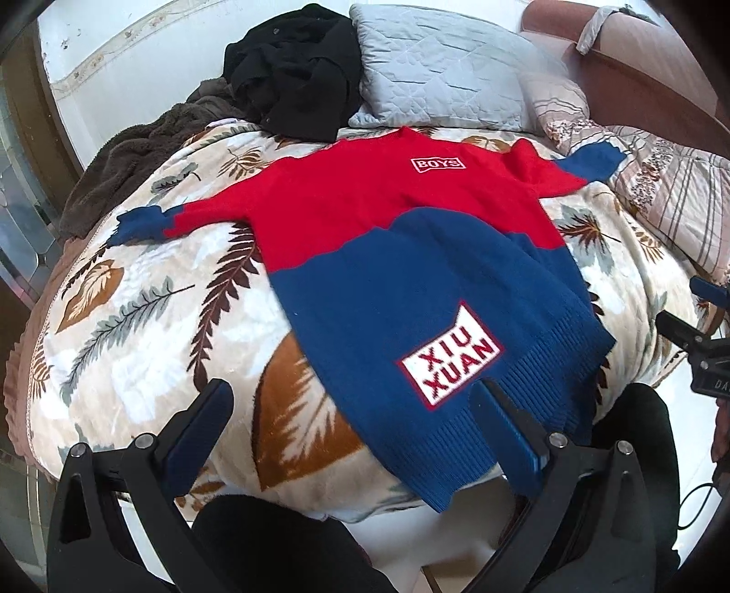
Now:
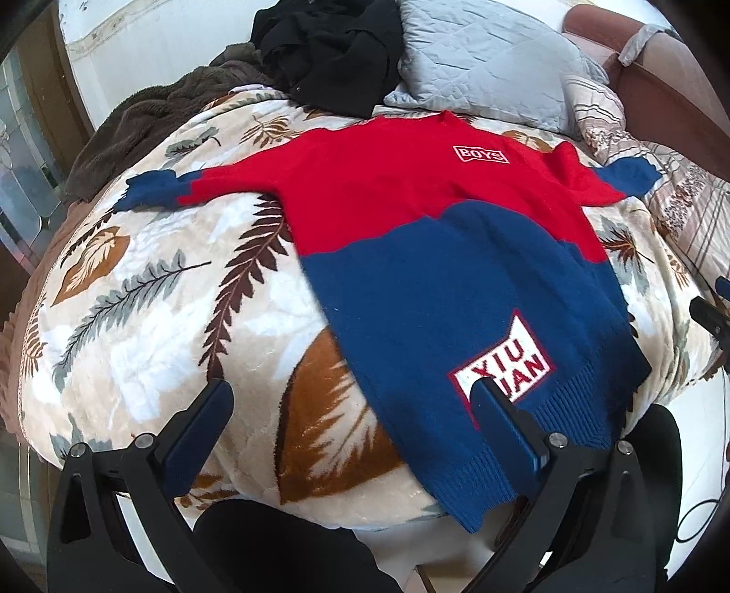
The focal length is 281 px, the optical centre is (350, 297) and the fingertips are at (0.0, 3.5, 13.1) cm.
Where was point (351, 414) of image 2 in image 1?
[313, 402]
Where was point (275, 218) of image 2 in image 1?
[247, 243]
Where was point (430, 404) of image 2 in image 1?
[381, 389]
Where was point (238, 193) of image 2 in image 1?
[216, 223]
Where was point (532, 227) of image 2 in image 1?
[476, 224]
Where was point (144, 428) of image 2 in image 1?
[143, 428]
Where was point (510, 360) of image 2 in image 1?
[457, 345]
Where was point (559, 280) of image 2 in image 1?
[505, 269]
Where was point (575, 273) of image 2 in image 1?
[522, 260]
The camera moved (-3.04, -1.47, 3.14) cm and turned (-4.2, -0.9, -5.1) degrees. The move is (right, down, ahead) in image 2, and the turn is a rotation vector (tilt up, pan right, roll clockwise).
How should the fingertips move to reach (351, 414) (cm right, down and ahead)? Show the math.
In image 1: (313, 402)
Lens distortion: too large to triangulate
Depth by eye ≈ 16.8 cm
Right of the camera ≈ 0.1 cm
Down from the camera ≈ 7.4 cm
From the fingertips = (right, down, depth) - fingertips = (0.1, 7.4, 16.8) - (0.0, 3.5, 13.1) = (0.1, 3.9, 3.7) cm
Would closing now pinch that exact spot? no
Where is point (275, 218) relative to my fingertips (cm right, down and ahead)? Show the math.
In image 1: (247, 243)
Lens distortion: too large to triangulate
Depth by eye ≈ 26.6 cm
Right of the camera ≈ -7.5 cm
Down from the camera ≈ -7.9 cm
From the fingertips = (right, down, depth) - fingertips = (-7.5, -7.9, 26.6) - (0.0, 3.5, 13.1) = (-7.5, -11.4, 13.5) cm
Would closing now pinch that exact spot? no
